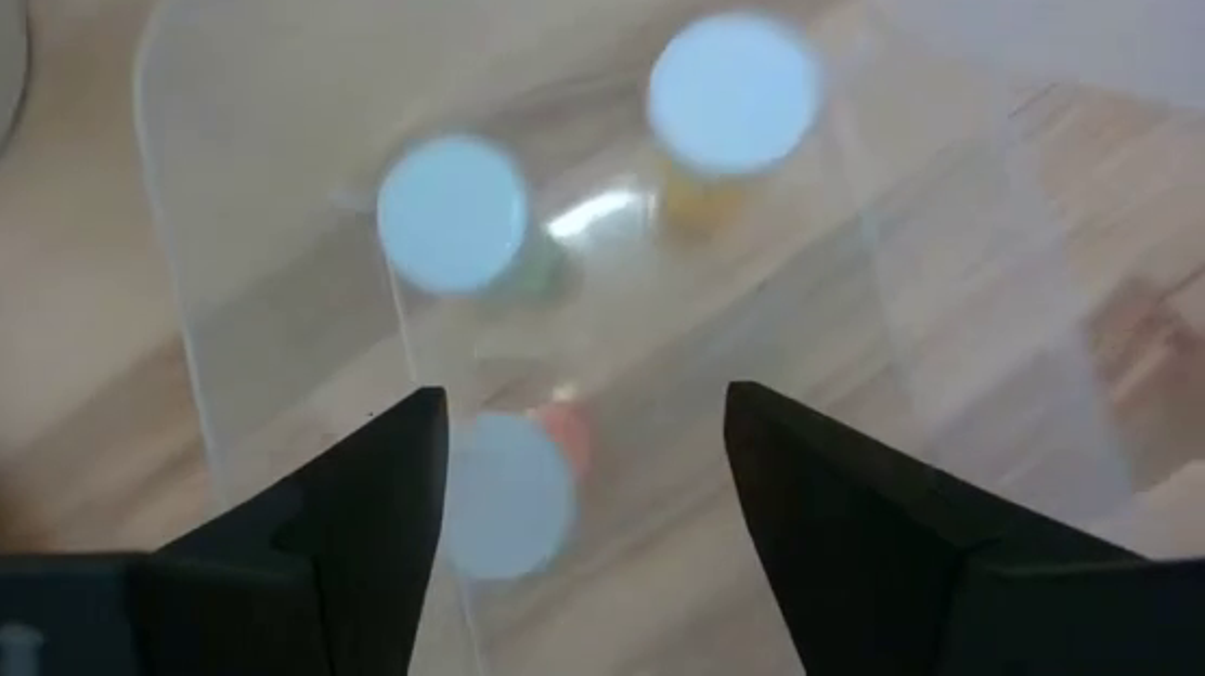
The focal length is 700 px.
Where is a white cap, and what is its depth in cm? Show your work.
Position in the image: (456, 196)
Edge pixels: (454, 135), (454, 293)
Apparent size = 293 - 135 = 158 px
Actual size ≈ 2.6 cm
Depth = focal length * actual size / apparent size = 700 * 2.6 / 158 = 11.5 cm
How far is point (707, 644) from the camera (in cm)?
16.9
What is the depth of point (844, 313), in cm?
16.8
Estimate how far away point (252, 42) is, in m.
0.193
